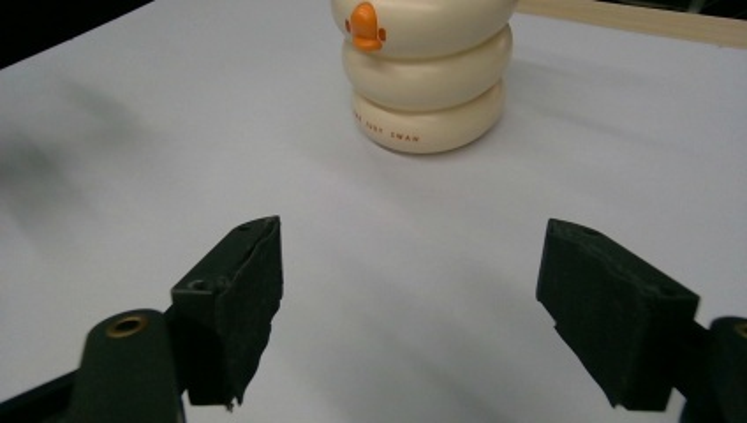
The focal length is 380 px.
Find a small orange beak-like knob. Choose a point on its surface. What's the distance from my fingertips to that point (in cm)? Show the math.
Where the fingertips would meet: at (403, 240), depth ≈ 11.2 cm
Small orange beak-like knob: at (362, 25), depth ≈ 18.4 cm
Forward = object depth - fingertip depth = 18.4 - 11.2 = 7.2 cm
Right of the fingertips ≈ -1.4 cm
Down from the fingertips ≈ -9.9 cm
Total distance = √(forward² + right² + down²) = √(7.2² + (-1.4)² + (-9.9)²) = 12.3 cm
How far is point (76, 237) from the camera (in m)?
0.243
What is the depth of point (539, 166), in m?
0.221
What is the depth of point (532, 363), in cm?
15.5
